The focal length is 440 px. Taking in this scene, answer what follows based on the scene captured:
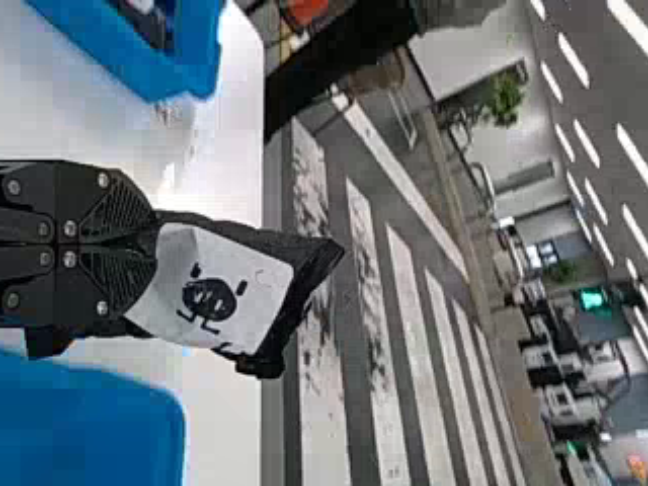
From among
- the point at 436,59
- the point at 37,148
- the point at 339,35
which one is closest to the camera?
the point at 37,148

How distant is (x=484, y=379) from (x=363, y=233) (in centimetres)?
287.5

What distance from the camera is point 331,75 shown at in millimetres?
2040

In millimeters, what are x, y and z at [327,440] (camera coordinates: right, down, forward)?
(10, 884, 1971)

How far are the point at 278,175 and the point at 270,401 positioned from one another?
48.34 inches

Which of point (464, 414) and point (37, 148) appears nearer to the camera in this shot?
point (37, 148)

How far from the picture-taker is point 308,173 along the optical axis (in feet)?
9.156

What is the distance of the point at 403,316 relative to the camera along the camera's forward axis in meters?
3.470

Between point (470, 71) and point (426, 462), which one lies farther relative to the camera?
point (470, 71)

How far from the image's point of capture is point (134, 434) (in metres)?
0.278

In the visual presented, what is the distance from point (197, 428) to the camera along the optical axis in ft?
1.288

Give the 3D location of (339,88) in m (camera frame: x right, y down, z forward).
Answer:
(0.084, -0.906, 2.573)

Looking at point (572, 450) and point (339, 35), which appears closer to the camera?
point (339, 35)

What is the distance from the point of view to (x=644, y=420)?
20.883 feet

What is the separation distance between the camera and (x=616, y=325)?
684.0cm

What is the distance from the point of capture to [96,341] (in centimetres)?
33.0

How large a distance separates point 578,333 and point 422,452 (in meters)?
5.299

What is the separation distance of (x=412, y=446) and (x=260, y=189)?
2.582m

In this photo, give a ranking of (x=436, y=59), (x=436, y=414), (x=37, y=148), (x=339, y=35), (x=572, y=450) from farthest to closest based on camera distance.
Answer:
(x=436, y=59)
(x=572, y=450)
(x=436, y=414)
(x=339, y=35)
(x=37, y=148)

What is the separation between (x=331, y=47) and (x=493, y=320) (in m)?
5.593

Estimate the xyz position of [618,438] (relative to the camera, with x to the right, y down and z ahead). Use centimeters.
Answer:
(410.0, 273.4, 640.8)

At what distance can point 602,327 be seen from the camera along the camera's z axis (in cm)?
690.9

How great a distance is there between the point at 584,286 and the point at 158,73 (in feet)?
26.145
